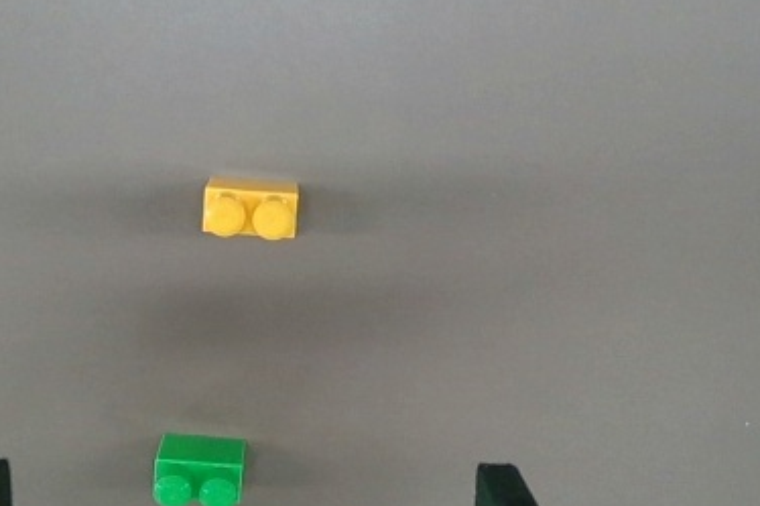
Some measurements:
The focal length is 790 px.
- If a crop mistakenly cut the yellow block located at column 242, row 206 out of the photo, which half was removed, right or left?
- Left.
- Pushing the green two-stud brick located at column 198, row 468 leftward: does that bring it nearer the image centre?
- No.
